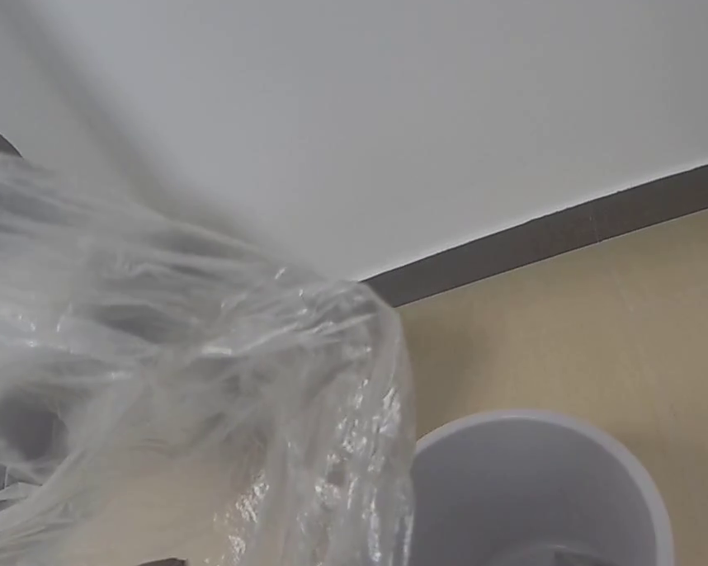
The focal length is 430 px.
What is the depth value of the point at (561, 125), in metres? Format: JSON
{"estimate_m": 0.660}
How far does the point at (78, 68) lie from the point of view of this shot, in metres? Format: JSON
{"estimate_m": 0.723}
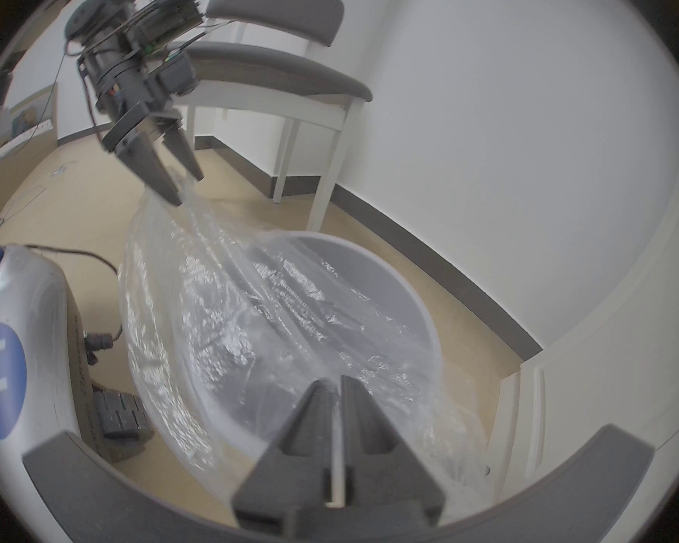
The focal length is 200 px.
What is the depth value of the point at (296, 146), in metres? Format: JSON
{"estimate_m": 0.677}
How far does the point at (314, 140) lie from the point of view of this shot, in metres? Format: JSON
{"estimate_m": 0.717}
